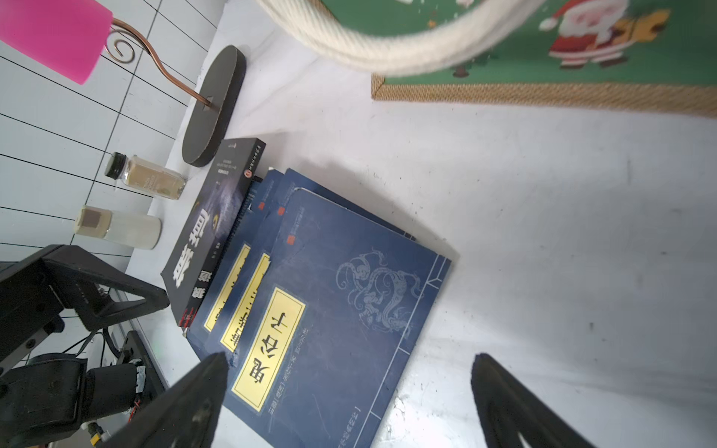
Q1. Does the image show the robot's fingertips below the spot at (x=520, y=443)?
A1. No.

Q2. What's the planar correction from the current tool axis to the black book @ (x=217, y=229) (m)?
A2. Go 0.147 m to the left and 0.040 m down.

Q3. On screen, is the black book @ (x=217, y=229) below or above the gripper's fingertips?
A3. The black book @ (x=217, y=229) appears above the gripper's fingertips in the shot.

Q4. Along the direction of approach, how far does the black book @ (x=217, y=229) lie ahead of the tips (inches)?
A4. About 7.1 in.

